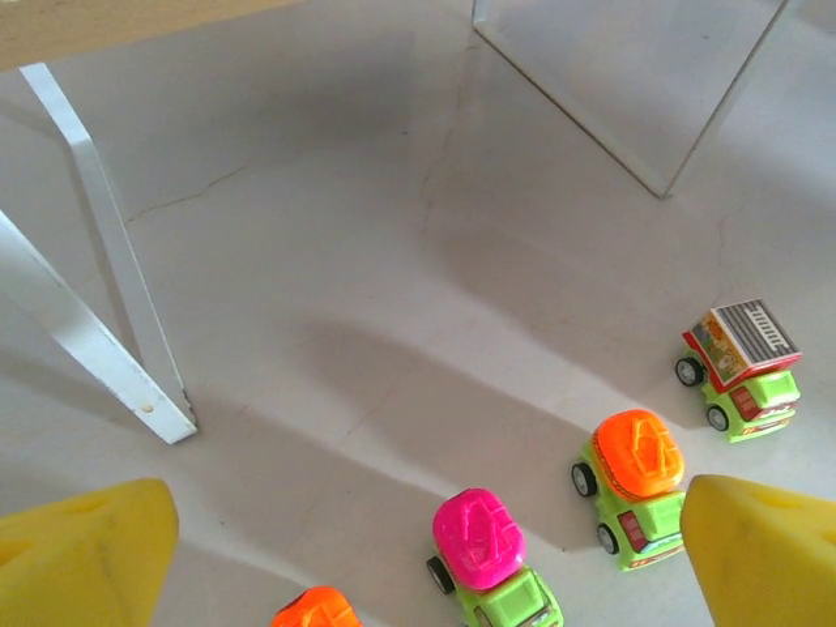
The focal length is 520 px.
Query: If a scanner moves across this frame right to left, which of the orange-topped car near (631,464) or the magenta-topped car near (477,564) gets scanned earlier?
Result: the orange-topped car
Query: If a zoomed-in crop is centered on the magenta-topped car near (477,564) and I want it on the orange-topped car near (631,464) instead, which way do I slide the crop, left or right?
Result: right
